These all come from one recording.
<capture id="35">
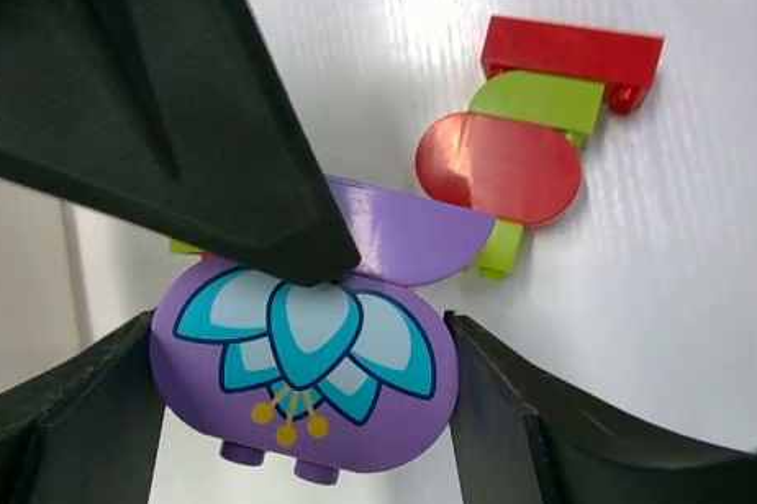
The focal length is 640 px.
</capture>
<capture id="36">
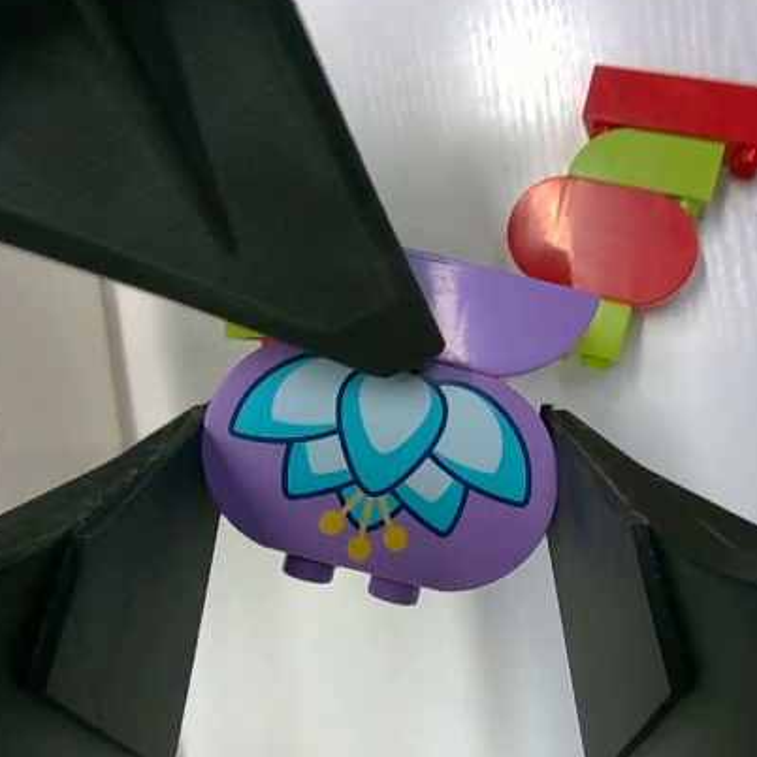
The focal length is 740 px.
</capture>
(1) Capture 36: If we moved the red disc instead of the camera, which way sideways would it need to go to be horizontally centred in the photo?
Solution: Left.
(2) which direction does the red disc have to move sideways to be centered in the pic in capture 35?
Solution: Left.
